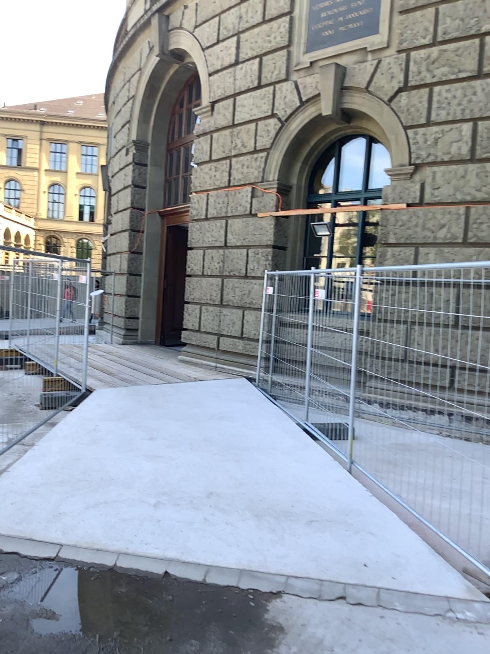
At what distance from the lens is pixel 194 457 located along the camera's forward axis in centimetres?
496

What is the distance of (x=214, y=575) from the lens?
3244mm

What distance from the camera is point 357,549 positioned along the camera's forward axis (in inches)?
141

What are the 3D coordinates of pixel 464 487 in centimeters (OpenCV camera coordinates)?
(189, 144, 465)

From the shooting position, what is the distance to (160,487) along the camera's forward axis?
4324 millimetres

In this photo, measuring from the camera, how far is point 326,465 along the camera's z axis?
4.99 meters

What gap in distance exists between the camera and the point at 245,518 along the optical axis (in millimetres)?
3920

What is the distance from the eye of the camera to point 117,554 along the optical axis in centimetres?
336

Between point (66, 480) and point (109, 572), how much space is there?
1342 millimetres

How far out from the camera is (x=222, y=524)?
3.83 m

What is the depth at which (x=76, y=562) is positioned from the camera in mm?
3297

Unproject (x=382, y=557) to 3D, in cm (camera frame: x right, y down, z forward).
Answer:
(89, 153, 350)

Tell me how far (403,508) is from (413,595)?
1229 millimetres

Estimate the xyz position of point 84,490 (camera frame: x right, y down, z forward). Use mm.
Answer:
(-1241, 1324, 4215)
